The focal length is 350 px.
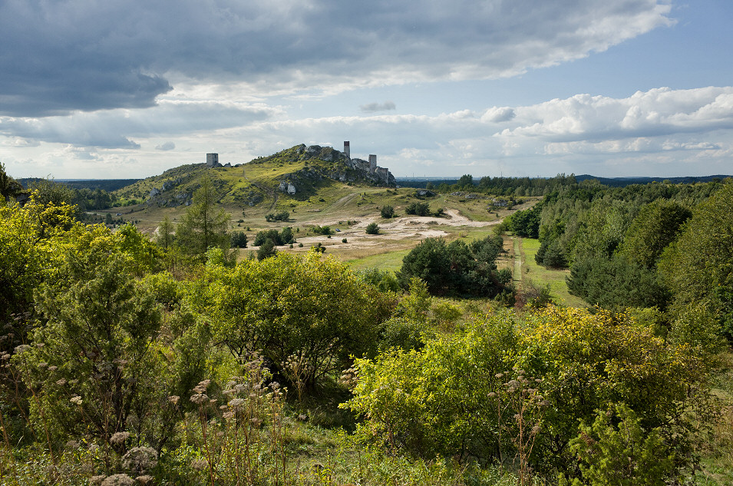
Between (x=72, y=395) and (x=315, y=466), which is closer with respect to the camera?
(x=72, y=395)

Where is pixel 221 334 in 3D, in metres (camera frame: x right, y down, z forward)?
(-5.97, 3.76, 14.34)

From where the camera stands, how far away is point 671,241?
4519 cm

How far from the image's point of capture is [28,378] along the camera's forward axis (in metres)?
6.66

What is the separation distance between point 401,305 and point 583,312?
1558 cm

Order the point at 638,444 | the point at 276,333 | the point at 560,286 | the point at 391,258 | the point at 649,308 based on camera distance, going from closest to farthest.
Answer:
the point at 638,444 < the point at 276,333 < the point at 649,308 < the point at 560,286 < the point at 391,258

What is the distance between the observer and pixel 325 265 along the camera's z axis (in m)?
17.9

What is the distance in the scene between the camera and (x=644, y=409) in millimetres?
10438

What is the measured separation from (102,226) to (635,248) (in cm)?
5979

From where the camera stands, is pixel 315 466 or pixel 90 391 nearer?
pixel 90 391

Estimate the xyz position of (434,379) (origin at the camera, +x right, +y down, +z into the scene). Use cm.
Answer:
(228, 455, 1162)

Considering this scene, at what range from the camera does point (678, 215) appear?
4462cm

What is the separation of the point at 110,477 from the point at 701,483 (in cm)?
1813

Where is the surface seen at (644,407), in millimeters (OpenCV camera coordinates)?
(8334, 4926, 10453)

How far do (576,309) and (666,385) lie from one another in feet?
12.0

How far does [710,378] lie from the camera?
18781 millimetres

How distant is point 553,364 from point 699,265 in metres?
32.6

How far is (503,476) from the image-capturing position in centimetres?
866

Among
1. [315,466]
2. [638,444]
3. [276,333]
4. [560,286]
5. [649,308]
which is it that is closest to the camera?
[638,444]

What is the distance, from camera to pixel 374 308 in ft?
70.7

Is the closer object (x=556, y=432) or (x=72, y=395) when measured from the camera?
(x=72, y=395)

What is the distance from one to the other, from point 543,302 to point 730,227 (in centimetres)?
1919

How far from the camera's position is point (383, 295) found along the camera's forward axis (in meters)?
26.9
